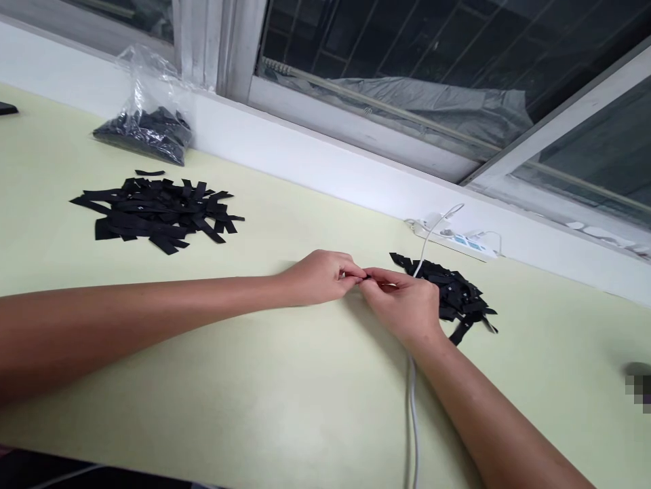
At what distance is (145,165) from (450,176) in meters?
0.744

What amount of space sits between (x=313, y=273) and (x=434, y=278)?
0.256 meters

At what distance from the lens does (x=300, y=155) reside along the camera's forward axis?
0.505 m

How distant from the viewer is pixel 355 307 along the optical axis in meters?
0.318

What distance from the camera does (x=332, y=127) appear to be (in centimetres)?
55.7

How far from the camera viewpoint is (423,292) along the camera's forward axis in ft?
0.867

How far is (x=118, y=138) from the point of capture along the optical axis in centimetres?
37.1

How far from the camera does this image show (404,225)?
1.969 ft

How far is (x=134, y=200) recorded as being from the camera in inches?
11.49

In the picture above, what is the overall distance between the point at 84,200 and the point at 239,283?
0.298 meters

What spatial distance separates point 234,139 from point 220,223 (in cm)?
30.7

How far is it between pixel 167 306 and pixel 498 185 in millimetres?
768

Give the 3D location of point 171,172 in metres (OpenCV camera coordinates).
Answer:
(-0.308, -0.192, 0.397)

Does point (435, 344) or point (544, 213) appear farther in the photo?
point (544, 213)

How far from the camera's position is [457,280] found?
40.8 cm

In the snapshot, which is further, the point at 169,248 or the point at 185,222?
the point at 185,222

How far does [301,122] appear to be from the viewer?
55.0 cm

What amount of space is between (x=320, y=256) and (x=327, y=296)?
63 millimetres

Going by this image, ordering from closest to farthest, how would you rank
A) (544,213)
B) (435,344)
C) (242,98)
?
(435,344), (242,98), (544,213)

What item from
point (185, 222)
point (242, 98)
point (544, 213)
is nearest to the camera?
point (185, 222)

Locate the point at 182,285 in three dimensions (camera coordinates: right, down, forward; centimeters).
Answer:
(-12.2, 4.6, 17.2)

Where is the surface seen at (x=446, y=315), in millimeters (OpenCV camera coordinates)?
(198, 156, 391)
